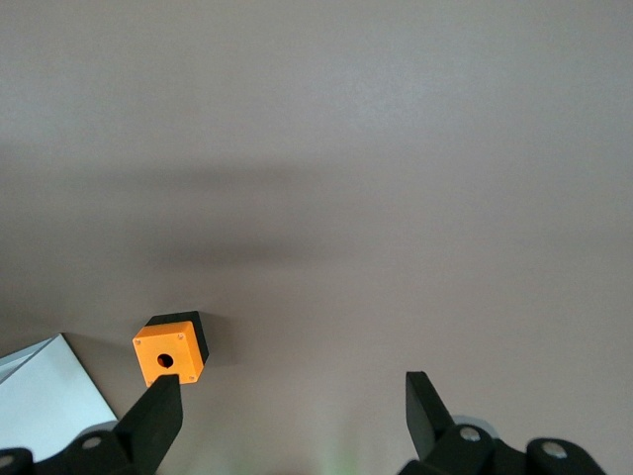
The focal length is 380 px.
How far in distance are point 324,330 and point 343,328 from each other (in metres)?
0.03

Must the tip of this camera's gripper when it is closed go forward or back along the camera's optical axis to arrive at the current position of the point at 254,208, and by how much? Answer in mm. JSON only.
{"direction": "forward", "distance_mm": 351}

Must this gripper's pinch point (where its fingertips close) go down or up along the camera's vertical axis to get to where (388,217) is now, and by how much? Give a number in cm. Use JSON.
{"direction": "up", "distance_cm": 8.9}

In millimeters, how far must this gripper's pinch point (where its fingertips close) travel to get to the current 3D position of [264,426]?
520

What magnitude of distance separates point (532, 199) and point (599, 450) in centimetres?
45.8

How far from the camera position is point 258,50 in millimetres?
460

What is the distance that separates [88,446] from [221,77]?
1.476 ft

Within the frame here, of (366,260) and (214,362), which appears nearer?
(366,260)

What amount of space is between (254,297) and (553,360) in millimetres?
464

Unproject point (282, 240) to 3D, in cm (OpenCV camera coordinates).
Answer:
(-5.0, 0.3, 52.8)

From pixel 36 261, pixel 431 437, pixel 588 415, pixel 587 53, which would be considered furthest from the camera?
pixel 588 415

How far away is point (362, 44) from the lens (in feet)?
1.50

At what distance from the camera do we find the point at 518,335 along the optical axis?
56.9 cm

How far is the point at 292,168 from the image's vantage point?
1.639ft

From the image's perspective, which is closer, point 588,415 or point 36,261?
point 36,261

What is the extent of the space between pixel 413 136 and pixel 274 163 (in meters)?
0.18

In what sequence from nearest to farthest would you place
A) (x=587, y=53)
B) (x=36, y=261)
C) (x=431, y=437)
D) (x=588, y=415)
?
(x=431, y=437) < (x=587, y=53) < (x=36, y=261) < (x=588, y=415)

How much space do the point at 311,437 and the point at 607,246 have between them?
53.0 cm

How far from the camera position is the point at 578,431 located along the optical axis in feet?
2.03

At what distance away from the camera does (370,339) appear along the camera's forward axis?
571 mm

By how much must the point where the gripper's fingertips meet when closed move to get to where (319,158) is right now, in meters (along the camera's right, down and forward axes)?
(0.012, -0.164, 0.332)

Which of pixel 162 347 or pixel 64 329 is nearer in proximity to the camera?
pixel 162 347

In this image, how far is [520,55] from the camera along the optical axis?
0.46 meters

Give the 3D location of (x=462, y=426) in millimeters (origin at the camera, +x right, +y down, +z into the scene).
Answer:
(42, 55, 111)

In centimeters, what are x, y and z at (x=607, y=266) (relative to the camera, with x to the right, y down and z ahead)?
(41.0, 3.9, 53.7)

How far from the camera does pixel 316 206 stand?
0.51 meters

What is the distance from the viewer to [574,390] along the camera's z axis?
596mm
